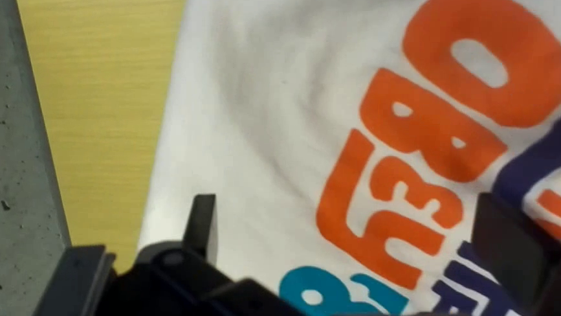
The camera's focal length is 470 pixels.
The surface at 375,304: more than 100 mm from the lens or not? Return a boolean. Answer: true
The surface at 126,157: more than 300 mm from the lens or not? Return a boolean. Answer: true
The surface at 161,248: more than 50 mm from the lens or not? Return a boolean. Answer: true
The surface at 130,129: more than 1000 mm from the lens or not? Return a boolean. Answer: false
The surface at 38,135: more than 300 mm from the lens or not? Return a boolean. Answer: true
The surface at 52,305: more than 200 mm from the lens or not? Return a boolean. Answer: false
